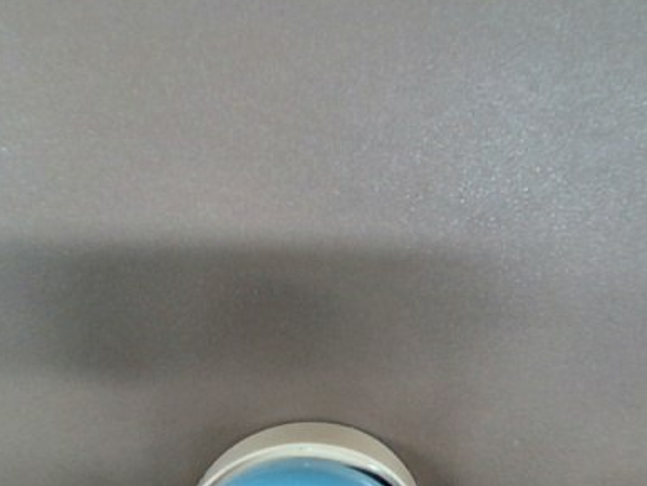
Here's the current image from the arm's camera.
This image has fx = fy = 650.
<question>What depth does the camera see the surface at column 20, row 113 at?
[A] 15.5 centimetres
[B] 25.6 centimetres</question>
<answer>[A]</answer>
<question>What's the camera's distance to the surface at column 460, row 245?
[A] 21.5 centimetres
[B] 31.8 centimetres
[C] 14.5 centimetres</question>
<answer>[C]</answer>
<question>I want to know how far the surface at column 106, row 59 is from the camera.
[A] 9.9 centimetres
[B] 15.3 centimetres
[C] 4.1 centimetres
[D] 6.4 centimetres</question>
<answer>[B]</answer>
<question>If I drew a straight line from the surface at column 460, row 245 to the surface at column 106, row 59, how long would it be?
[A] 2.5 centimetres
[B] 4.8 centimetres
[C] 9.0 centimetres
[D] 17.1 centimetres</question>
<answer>[C]</answer>
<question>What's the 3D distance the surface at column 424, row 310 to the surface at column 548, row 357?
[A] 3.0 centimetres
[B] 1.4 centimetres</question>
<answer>[A]</answer>
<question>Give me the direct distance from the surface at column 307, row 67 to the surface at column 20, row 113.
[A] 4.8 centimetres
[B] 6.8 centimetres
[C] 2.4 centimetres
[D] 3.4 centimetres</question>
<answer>[B]</answer>
